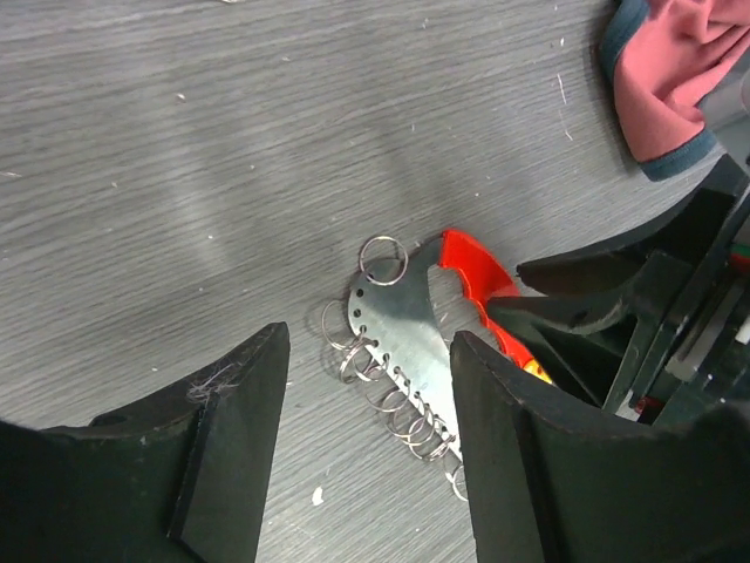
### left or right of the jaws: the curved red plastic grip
Right.

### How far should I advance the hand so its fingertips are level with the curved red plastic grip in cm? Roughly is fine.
8 centimetres.

